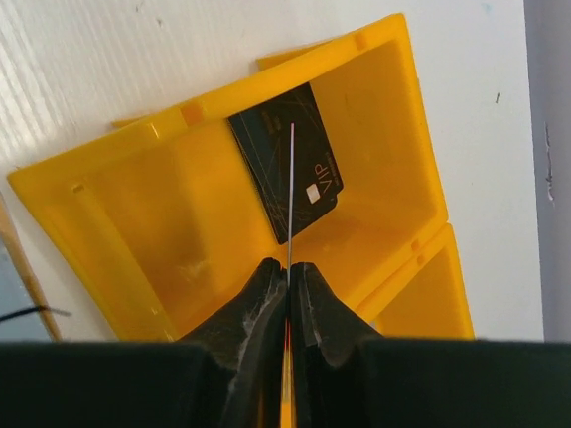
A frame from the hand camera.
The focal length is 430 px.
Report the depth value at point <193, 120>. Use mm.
147
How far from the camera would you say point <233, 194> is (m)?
0.247
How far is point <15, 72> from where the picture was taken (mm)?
178
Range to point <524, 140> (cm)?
46.1
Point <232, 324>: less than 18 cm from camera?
Yes
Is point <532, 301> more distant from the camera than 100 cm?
No
